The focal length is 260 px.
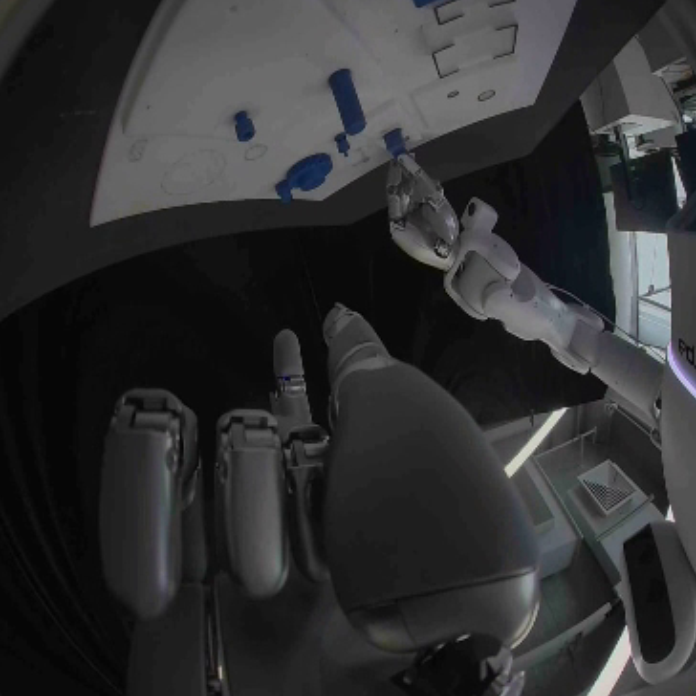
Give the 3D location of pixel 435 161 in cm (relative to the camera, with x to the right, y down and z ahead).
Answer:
(17.7, -31.2, 47.1)

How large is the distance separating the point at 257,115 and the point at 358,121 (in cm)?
7.4

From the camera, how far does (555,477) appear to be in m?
2.042

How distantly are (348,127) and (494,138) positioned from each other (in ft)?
1.412

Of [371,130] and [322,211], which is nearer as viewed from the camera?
[371,130]

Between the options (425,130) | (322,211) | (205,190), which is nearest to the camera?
(205,190)

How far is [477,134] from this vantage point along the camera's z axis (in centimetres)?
37.0

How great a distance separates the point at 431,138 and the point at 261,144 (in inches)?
10.54

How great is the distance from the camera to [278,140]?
0.699 feet

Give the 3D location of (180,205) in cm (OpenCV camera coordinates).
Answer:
(-17.8, -12.9, 23.1)

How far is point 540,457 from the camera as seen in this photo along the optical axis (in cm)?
232.6

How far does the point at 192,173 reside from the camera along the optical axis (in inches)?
7.56

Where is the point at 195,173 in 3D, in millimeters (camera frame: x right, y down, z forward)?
(-138, -134, 196)

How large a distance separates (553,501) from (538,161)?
2.363 metres

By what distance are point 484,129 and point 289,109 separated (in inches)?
14.04

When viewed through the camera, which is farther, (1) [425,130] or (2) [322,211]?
(2) [322,211]

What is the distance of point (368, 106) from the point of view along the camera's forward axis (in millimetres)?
215

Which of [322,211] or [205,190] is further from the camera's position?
[322,211]

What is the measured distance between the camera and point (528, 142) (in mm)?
452

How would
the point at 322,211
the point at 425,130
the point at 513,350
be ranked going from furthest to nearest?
the point at 513,350 > the point at 322,211 > the point at 425,130

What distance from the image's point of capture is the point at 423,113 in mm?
256

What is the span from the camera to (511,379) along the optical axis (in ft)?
4.600

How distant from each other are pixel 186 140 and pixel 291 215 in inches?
13.01
